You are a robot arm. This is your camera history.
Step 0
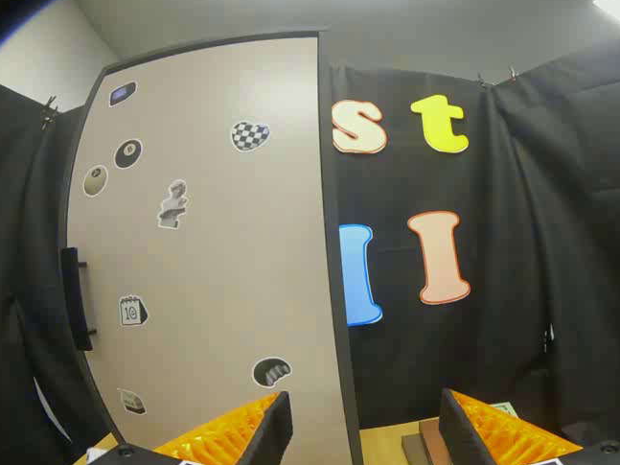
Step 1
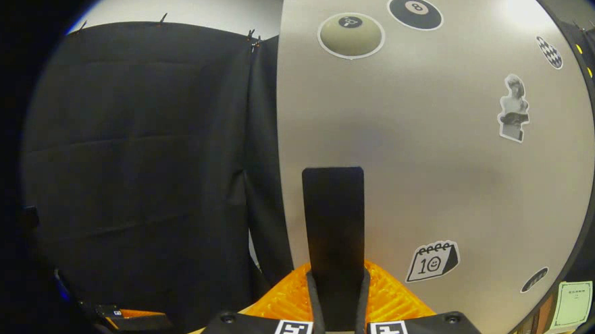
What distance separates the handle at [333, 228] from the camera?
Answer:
~9.7 centimetres.
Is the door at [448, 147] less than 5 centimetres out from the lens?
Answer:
No.
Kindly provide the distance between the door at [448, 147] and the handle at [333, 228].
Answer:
~9.0 centimetres.
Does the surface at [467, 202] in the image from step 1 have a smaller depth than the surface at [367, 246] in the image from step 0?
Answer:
Yes.
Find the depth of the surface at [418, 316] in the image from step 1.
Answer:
~5.9 centimetres.
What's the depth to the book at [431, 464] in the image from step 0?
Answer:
~47.5 centimetres.
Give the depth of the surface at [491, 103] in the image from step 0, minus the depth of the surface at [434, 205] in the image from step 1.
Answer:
81.4 centimetres.
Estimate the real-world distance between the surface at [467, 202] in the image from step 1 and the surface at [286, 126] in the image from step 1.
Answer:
~13.3 centimetres.
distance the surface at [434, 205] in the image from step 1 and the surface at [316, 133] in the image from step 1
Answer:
~9.2 centimetres.
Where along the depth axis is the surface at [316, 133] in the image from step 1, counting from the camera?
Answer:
~13.0 centimetres.
